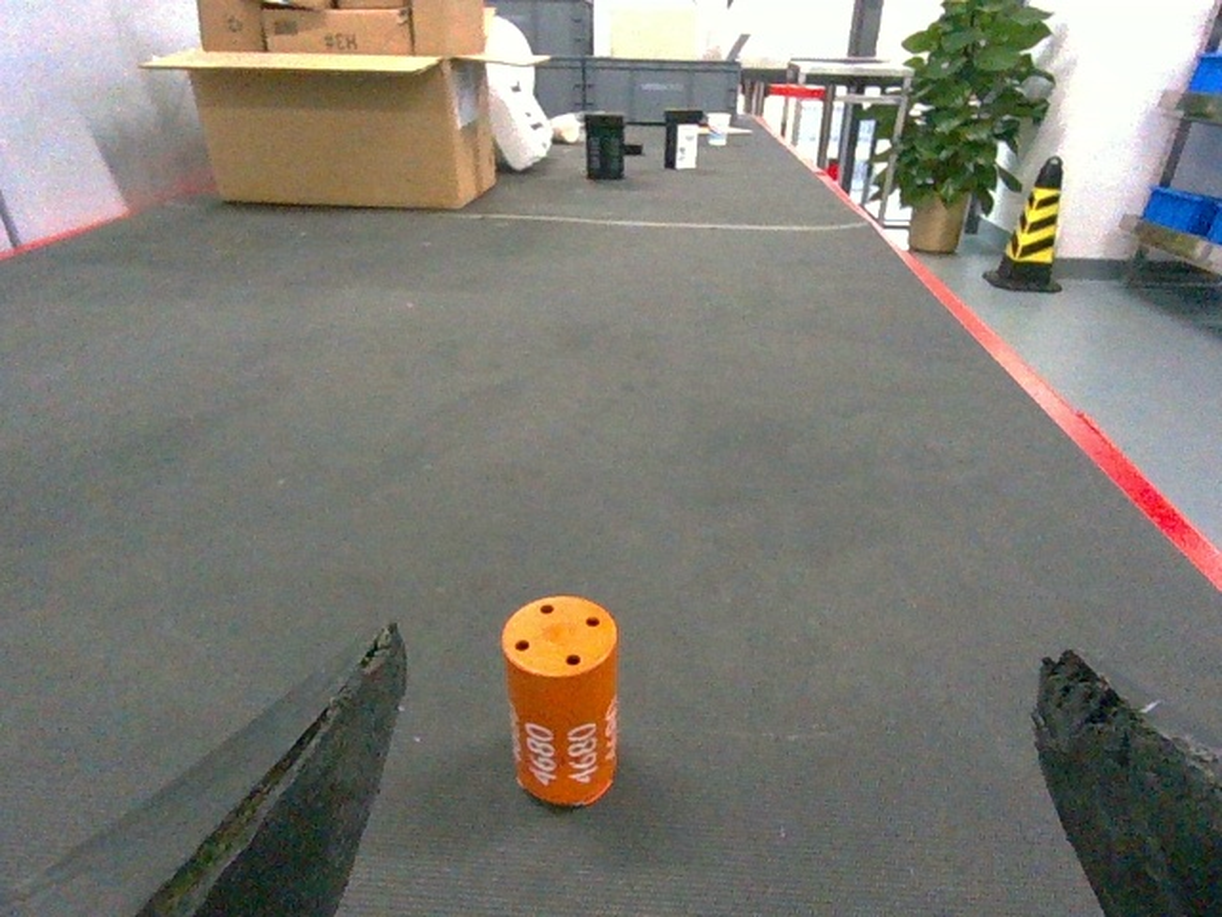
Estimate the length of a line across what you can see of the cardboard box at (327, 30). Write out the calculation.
True span ~ 26.0 cm
Edge pixels: (264, 30), (411, 32)
Span in the image = sqrt((411 - 264)**2 + (32 - 30)**2) = 147 px
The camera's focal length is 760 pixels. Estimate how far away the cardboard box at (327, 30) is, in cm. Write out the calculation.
Depth = focal length * true span / span in the image = 760 * 26.0 / 147 = 134.4 cm
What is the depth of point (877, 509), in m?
0.54
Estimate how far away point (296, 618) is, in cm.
42.6
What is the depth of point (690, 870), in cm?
30.1
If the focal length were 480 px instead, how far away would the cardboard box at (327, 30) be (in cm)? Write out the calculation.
Depth = focal length * true span / span in the image = 480 * 26.0 / 147 = 84.9 cm
